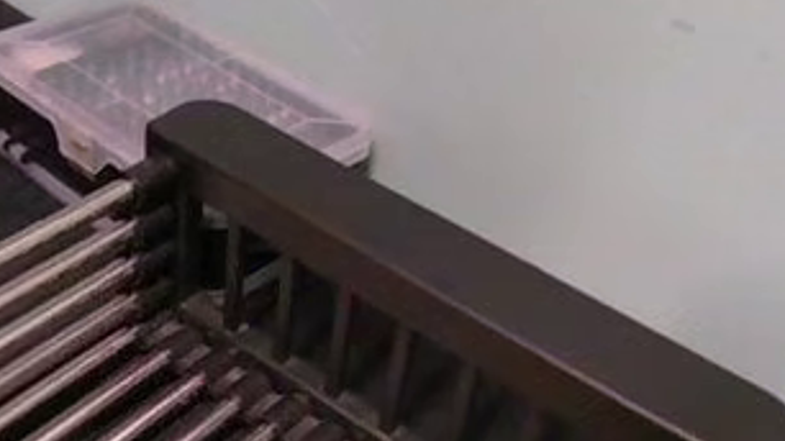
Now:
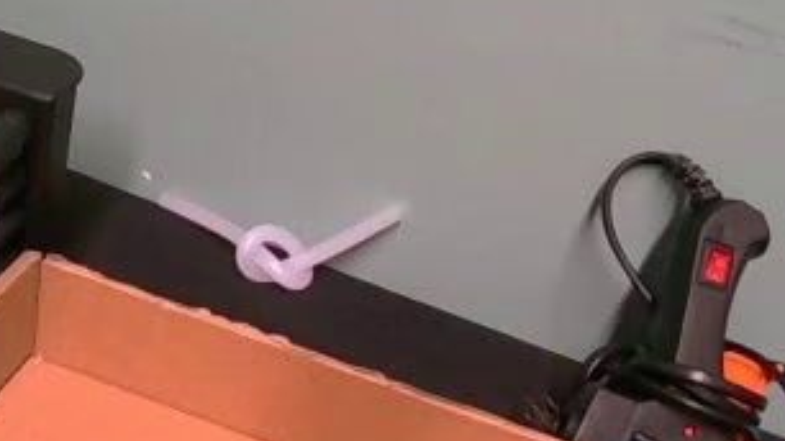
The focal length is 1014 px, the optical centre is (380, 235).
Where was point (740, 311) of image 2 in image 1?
out of view
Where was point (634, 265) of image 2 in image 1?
out of view
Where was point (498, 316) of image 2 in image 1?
out of view
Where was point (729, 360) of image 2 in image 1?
out of view
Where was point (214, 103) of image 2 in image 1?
out of view
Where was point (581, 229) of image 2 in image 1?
out of view
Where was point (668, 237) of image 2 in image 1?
out of view
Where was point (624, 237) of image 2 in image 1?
out of view
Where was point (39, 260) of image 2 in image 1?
out of view
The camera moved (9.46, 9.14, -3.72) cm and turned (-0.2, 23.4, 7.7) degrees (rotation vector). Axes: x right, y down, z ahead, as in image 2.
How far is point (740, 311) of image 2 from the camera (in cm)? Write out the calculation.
In image 1: out of view, so can't triangulate
Depth by eye ≈ 36.2 cm
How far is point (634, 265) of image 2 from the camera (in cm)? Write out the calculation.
In image 1: out of view, so can't triangulate
Depth by eye ≈ 36.5 cm
